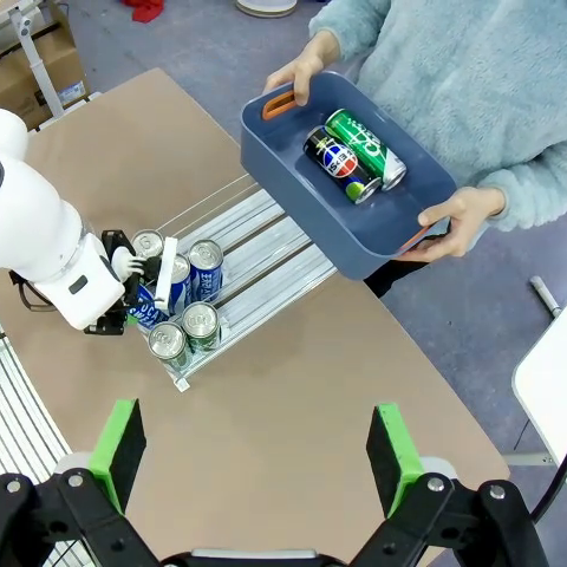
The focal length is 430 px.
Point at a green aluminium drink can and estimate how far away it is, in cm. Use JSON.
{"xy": [379, 160], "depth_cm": 60.1}
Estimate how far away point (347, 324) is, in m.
0.739
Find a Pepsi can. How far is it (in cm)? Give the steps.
Position in the image: (206, 254)
Opposite edges: (190, 270), (221, 270)
Size in pixels = 221 - 190 = 31 px
Actual size ≈ 4.6 cm
Distance = focal length × actual size / size in pixels = 430 × 4.6 / 31 = 63.8 cm
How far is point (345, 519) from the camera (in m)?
0.629
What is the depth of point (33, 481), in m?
0.743
